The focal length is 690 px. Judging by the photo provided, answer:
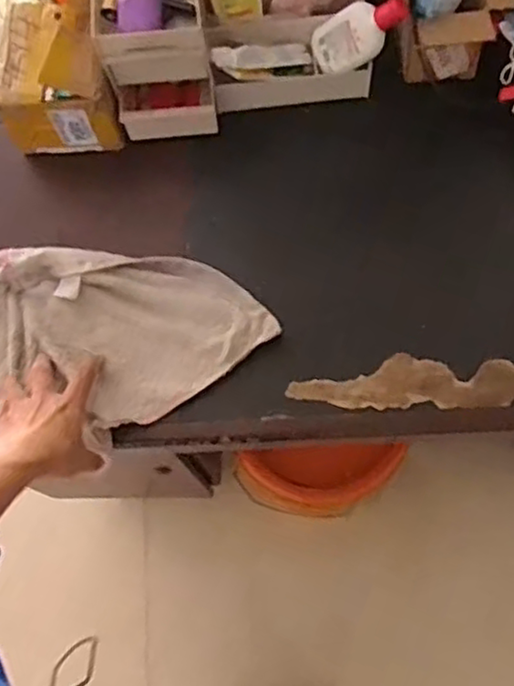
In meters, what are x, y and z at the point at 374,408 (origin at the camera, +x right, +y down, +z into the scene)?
(0.116, 0.064, 0.677)

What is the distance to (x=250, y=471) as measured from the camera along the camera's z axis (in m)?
1.09

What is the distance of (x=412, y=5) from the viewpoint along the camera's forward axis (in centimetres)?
69.5

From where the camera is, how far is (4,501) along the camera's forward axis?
53.9 cm

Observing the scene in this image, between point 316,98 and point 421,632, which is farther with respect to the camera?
point 421,632

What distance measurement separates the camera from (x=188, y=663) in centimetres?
127.7

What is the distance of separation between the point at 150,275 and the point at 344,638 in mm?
906

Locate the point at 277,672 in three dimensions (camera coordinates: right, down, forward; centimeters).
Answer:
(4.1, 61.3, 129.8)

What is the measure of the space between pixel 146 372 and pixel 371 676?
0.87 meters

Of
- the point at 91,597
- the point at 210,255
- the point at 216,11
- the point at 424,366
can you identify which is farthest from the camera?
the point at 91,597

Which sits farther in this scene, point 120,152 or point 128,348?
point 120,152

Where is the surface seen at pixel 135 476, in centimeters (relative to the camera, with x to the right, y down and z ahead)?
(-22.7, 25.3, 134.4)

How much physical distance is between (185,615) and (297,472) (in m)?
0.43

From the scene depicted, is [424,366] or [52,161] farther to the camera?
[52,161]

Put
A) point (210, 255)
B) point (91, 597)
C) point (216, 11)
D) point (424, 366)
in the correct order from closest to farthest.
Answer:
point (424, 366)
point (216, 11)
point (210, 255)
point (91, 597)

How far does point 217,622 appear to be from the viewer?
4.346ft

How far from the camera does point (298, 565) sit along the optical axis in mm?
1389

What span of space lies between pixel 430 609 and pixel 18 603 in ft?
2.45

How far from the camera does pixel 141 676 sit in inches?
48.98

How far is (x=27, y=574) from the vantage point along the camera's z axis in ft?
4.03

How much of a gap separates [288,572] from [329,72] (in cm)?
97.2

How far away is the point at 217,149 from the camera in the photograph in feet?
2.76

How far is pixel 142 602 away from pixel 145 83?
923 millimetres
